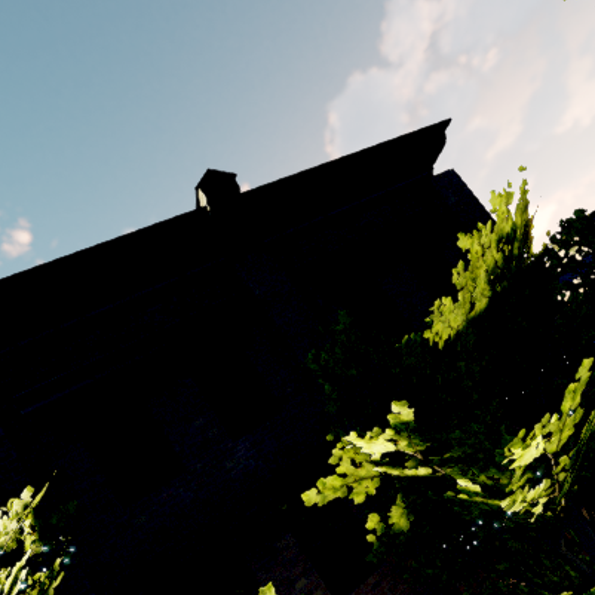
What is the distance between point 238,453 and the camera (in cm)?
761

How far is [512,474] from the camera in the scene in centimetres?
386

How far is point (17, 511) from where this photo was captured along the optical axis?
5839mm

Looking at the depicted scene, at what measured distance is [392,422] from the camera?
12.3 ft

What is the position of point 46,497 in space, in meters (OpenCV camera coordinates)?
(-3.49, 2.89, 6.94)

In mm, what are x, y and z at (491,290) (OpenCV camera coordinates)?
(2096, -61, 4872)

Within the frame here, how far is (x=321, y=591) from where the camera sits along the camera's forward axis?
6.75 meters

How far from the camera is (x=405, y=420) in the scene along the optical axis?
12.1ft

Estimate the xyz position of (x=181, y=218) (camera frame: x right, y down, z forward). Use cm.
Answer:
(-189, -126, 879)

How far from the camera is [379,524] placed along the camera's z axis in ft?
13.4

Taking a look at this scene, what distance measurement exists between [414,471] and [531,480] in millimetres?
1353

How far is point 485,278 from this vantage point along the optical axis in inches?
188

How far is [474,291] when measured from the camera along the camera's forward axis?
508cm
